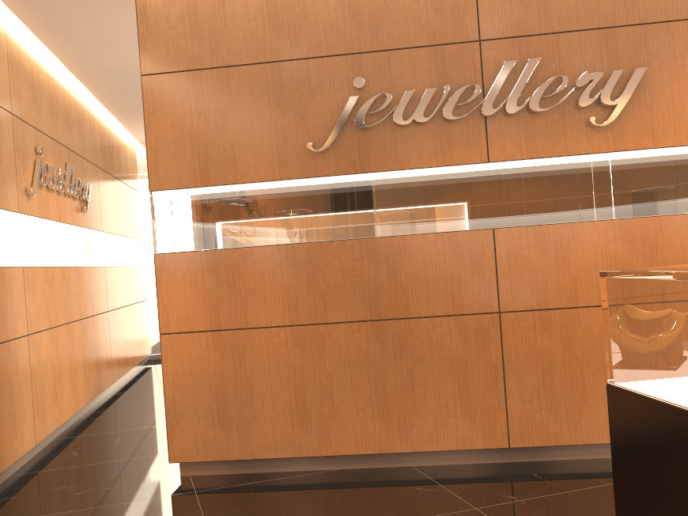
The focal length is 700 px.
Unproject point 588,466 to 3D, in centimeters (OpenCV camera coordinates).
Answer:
(145, 123, 419)

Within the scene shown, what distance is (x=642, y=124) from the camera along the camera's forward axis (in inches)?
168

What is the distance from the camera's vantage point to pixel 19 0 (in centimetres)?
487

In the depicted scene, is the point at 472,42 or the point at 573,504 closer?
the point at 573,504

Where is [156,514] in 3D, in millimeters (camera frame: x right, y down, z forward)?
(-1033, 1411, 3813)

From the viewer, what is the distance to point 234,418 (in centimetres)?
443

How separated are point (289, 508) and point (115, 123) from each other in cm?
682

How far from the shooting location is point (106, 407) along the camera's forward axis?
23.2ft

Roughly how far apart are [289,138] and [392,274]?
1.07 meters

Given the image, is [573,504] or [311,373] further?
[311,373]

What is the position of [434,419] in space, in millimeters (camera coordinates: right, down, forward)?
(559, 995, 4349)

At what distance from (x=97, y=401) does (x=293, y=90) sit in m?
4.56

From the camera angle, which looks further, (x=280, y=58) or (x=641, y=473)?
(x=280, y=58)

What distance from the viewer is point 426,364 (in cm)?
435

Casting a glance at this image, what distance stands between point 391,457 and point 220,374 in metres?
1.20

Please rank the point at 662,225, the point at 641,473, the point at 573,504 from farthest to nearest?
the point at 662,225 > the point at 573,504 > the point at 641,473

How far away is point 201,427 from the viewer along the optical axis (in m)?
4.44

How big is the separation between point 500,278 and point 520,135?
88cm

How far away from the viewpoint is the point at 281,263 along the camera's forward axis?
4408 millimetres

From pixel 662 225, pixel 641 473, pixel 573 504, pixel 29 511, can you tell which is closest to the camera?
pixel 641 473

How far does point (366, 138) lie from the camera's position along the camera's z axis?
4.37m

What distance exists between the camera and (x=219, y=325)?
14.6 feet

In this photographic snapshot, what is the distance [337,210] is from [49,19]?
2813 mm
